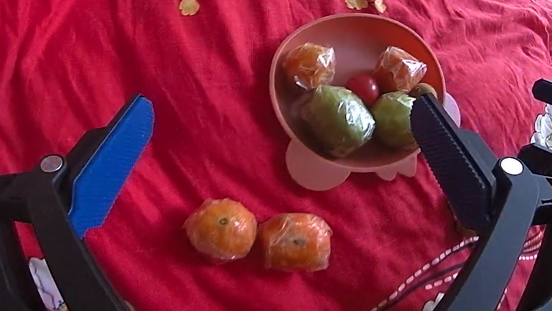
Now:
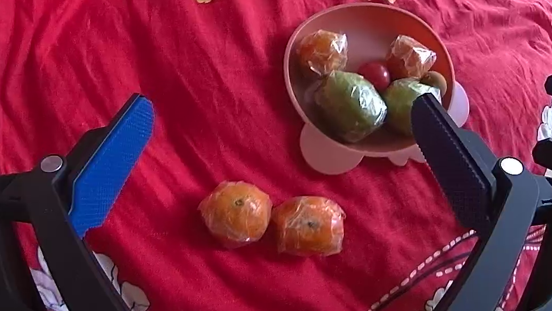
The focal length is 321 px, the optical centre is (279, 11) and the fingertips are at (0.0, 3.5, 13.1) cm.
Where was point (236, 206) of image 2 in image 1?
[220, 224]
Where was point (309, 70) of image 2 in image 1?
[295, 84]
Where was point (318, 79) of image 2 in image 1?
[305, 93]
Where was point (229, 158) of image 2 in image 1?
[215, 175]
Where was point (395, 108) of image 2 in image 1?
[383, 122]
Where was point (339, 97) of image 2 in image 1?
[326, 112]
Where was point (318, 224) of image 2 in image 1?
[304, 241]
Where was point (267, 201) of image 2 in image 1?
[252, 219]
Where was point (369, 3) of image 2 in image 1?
[358, 14]
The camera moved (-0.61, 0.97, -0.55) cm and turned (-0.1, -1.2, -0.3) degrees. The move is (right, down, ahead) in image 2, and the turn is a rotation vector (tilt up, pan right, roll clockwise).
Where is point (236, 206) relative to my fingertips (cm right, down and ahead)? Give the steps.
In image 1: (220, 224)
Lens distortion: too large to triangulate
Depth by eye ≈ 15.2 cm
Right of the camera ≈ -2.4 cm
Down from the camera ≈ 10.7 cm
From the fingertips = (right, down, depth) − fingertips = (-2.4, 10.7, 15.2) − (0.0, 3.5, 13.1) = (-2.4, 7.2, 2.1) cm
If I closed now, would that point be between the fingertips? no
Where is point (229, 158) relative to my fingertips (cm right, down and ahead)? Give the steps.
In image 1: (215, 175)
Lens distortion: too large to triangulate
Depth by eye ≈ 19.4 cm
Right of the camera ≈ -3.3 cm
Down from the camera ≈ 9.7 cm
From the fingertips = (right, down, depth) − fingertips = (-3.3, 9.7, 19.4) − (0.0, 3.5, 13.1) = (-3.3, 6.2, 6.3) cm
If I closed now, would that point be between the fingertips? no
